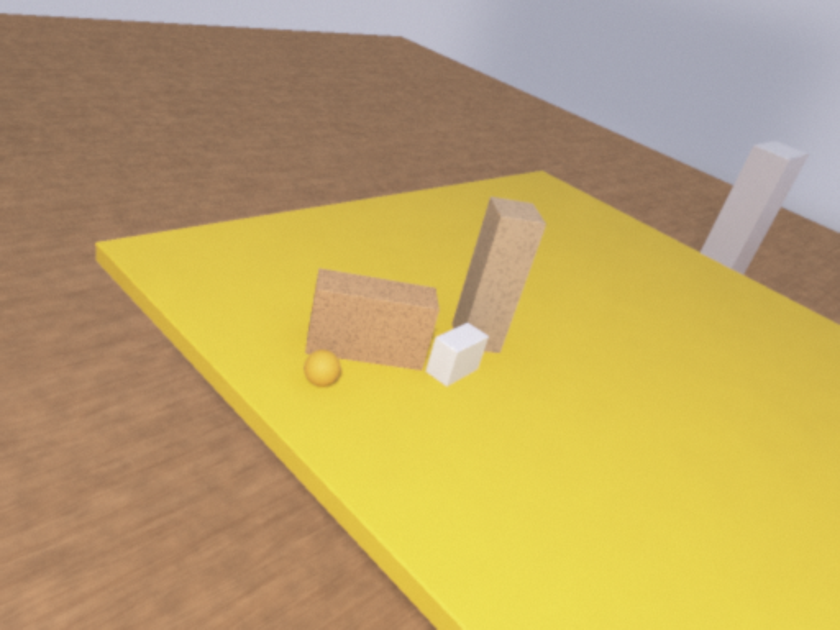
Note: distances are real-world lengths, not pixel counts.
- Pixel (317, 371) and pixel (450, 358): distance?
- 15.5cm
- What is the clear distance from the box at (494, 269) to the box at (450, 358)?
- 1.6cm
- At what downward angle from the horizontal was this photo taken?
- 31°
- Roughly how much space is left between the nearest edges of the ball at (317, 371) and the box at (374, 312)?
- 2.8cm
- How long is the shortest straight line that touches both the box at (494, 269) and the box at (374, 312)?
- 5.4cm
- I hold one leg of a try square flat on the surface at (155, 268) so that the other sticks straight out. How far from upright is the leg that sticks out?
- 0°
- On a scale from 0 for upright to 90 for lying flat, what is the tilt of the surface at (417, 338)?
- 0°
